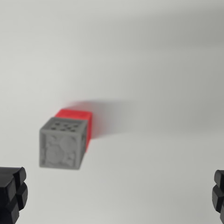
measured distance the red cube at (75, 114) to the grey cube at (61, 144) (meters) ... 0.089
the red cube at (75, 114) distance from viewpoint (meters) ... 0.395
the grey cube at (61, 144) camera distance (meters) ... 0.315
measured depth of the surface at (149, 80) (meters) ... 0.391
